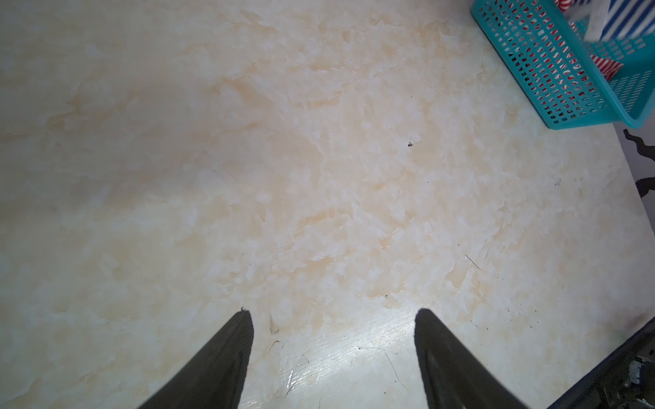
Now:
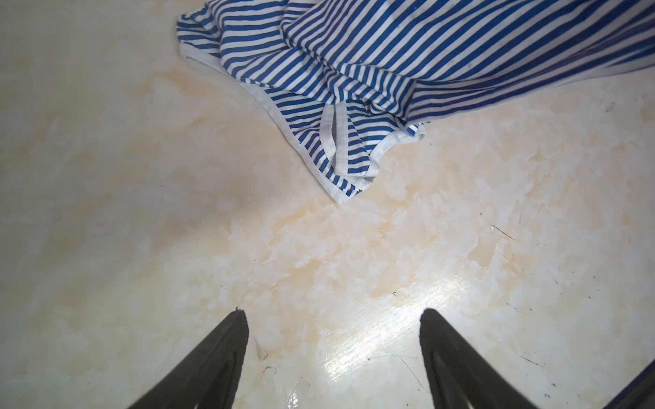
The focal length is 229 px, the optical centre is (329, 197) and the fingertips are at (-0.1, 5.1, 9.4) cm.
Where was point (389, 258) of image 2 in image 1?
[385, 266]
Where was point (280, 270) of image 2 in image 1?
[299, 260]
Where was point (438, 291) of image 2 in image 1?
[420, 300]
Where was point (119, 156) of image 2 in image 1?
[184, 139]
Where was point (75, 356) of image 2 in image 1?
[113, 302]
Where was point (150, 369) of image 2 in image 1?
[177, 326]
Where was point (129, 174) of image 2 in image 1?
[189, 155]
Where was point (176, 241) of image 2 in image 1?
[218, 220]
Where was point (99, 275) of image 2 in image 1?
[147, 235]
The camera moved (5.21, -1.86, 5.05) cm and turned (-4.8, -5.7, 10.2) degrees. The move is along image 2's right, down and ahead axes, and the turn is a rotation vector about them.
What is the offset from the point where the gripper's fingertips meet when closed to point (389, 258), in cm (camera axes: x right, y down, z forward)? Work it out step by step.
In image 1: (385, 266)
Lens distortion: small
Without the rotation = (385, 266) rotated by (4.8, 5.7, -10.2) degrees = (418, 234)
Parallax in x = 418 - 389 = 29 px
Pixels from centre = 418 - 329 = 89 px
Depth = (focal length * move right - pixels from centre * move ahead) / parallax = (229 * 5.21 - 89 * 5.05) / 29 = (1193.09 - 449.45) / 29 = 743.64 / 29 = 25.6 cm
Right of the camera ≈ 6.7 cm
Down from the camera ≈ 6.3 cm
From the fingertips = (right, down, depth) - fingertips = (6.7, 6.3, 25.6) - (-0.1, 5.1, 9.4) = (6.8, 1.2, 16.2) cm
Between the fingers? no
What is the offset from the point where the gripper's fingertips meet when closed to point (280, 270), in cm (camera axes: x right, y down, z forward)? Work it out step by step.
In image 1: (299, 260)
Lens distortion: small
Without the rotation = (299, 260) rotated by (4.8, 5.7, -10.2) degrees = (332, 242)
Parallax in x = 332 - 280 = 52 px
Pixels from centre = 332 - 329 = 3 px
Depth = (focal length * move right - pixels from centre * move ahead) / parallax = (229 * 5.21 - 3 * 5.05) / 52 = (1193.09 - 15.15) / 52 = 1177.94 / 52 = 22.7 cm
Right of the camera ≈ -4.8 cm
Down from the camera ≈ 6.8 cm
From the fingertips = (right, down, depth) - fingertips = (-4.8, 6.8, 22.7) - (-0.1, 5.1, 9.4) = (-4.7, 1.7, 13.3) cm
Between the fingers? no
